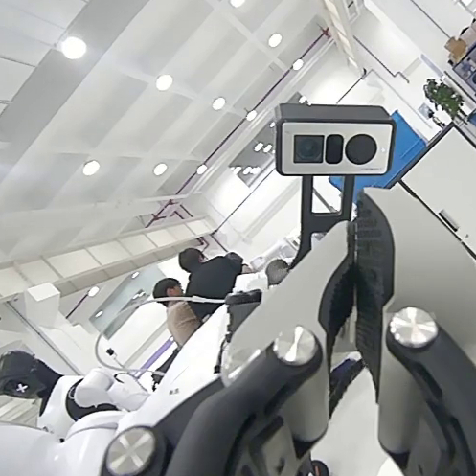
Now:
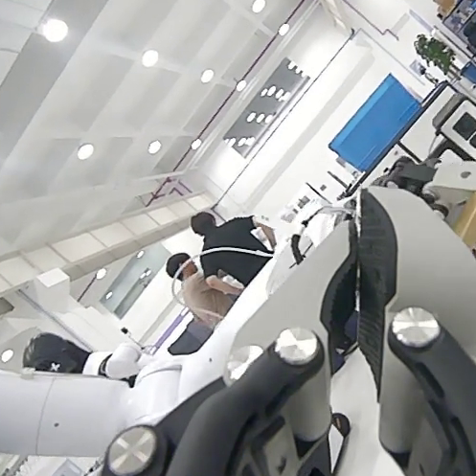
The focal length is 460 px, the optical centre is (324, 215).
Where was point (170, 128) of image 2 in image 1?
[177, 152]
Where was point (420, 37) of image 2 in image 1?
[430, 82]
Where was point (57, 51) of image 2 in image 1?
[74, 68]
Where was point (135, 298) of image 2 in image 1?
[125, 319]
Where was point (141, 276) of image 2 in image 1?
[133, 297]
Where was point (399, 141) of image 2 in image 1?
[401, 179]
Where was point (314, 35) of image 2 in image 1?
[327, 73]
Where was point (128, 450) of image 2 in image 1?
on the gripper
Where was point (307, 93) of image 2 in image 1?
hidden
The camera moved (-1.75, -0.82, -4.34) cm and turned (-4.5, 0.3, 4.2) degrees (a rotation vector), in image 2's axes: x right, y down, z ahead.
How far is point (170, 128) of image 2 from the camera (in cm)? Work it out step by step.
Same point in image 1: (177, 152)
Lens distortion: small
Corrected for the turn = (177, 152) rotated by (4.5, -0.3, -4.2) degrees = (167, 126)
Disparity in x = 167 − 170 = -3 px, too small to triangulate
Depth by eye ≈ 604.7 cm
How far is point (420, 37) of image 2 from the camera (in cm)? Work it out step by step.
Same point in image 1: (430, 82)
Lens distortion: small
Corrected for the turn = (430, 82) rotated by (4.5, -0.3, -4.2) degrees = (419, 34)
Disparity in y = 34 − 37 = -3 px, too small to triangulate
Depth by eye ≈ 563.7 cm
